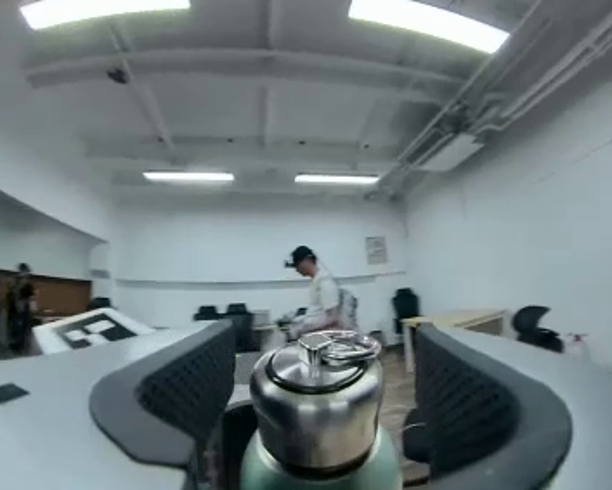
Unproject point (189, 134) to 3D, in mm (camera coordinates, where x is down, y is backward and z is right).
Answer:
(-1587, -3510, -1754)

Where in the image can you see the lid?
(318, 404)

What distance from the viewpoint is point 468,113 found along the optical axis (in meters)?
2.480

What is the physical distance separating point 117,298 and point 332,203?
4.530 metres

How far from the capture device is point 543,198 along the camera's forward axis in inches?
85.12

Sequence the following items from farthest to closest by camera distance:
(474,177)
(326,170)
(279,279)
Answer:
(279,279) > (326,170) > (474,177)

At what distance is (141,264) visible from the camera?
4.597m

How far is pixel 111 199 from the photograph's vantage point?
450.9cm

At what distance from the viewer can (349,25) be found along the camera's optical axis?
6.398ft

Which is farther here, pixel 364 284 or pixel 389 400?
pixel 364 284

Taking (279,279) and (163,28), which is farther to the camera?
(279,279)

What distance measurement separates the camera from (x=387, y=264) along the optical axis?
16.467 ft

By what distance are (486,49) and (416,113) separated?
71.97 inches

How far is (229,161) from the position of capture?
3.786m

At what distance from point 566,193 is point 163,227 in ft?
19.558

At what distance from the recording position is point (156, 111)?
272.9 centimetres

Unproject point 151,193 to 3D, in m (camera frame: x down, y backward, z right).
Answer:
(-0.929, -4.729, -3.043)

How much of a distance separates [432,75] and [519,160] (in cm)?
145.0
